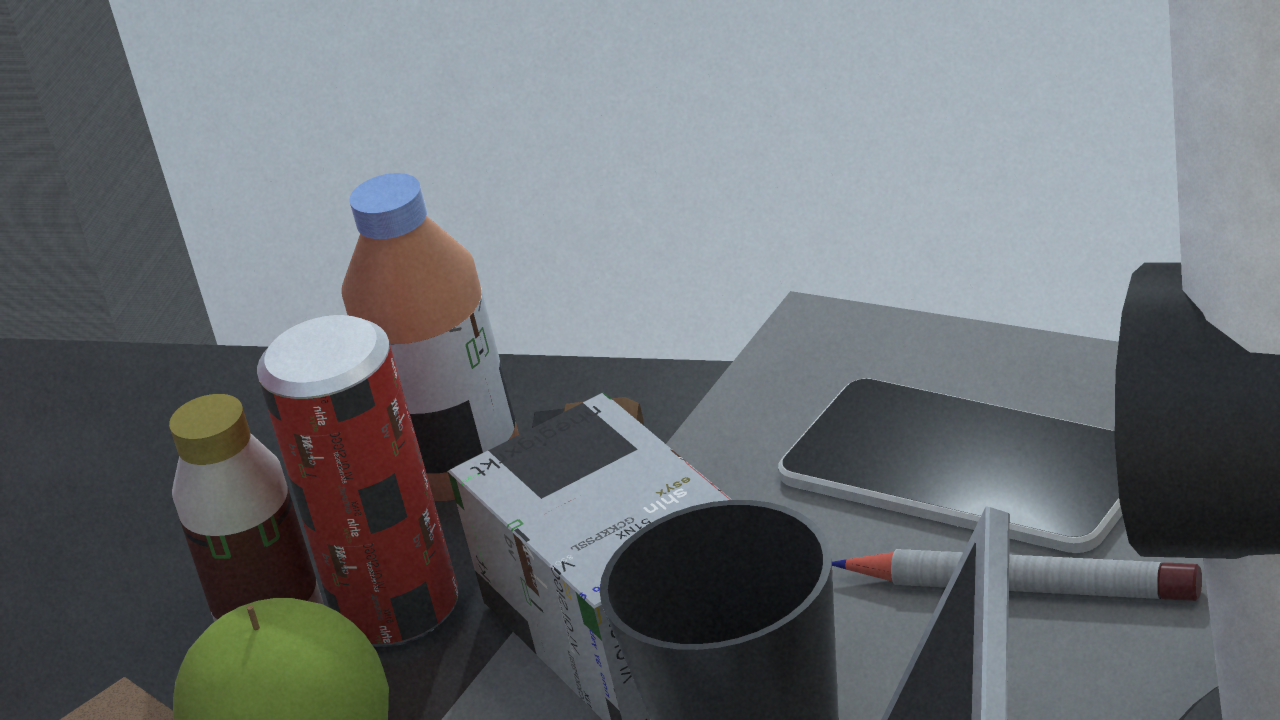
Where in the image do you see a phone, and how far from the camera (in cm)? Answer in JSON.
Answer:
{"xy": [961, 463], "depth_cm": 139.4}

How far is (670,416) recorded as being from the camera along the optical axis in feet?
4.85

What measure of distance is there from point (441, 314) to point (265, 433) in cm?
15.5

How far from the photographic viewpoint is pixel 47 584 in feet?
4.80

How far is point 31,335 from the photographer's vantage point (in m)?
2.57

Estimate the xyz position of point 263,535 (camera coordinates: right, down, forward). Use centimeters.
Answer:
(-15.1, 7.1, 136.3)

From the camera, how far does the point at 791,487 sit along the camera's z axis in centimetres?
141.7

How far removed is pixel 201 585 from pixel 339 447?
152 millimetres

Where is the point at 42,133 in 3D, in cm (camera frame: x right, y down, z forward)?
(-43.1, -16.3, 244.6)

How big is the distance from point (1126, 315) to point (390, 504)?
37.9cm

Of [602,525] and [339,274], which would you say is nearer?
[602,525]

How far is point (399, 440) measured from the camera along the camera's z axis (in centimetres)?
133.5

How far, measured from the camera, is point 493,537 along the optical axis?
1.34m

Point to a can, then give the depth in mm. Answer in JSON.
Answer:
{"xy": [359, 477], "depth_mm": 1329}

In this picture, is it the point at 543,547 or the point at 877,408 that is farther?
the point at 877,408

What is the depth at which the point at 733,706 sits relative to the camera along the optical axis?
1195 mm

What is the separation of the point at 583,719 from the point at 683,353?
1.74 m

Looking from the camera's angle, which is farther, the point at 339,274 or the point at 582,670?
the point at 339,274

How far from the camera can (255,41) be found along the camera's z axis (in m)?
3.71
